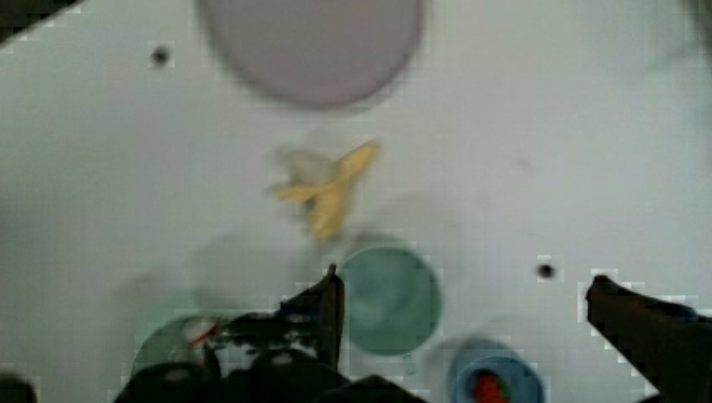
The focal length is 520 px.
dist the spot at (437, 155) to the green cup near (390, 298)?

16.7 centimeters

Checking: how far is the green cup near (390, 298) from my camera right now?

About 56.2 centimeters from the camera.

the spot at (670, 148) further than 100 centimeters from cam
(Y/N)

N

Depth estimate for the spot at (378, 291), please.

Around 56.2 centimeters.

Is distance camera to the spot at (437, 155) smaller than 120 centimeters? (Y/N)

Y

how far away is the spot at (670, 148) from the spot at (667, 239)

~10.1 centimeters

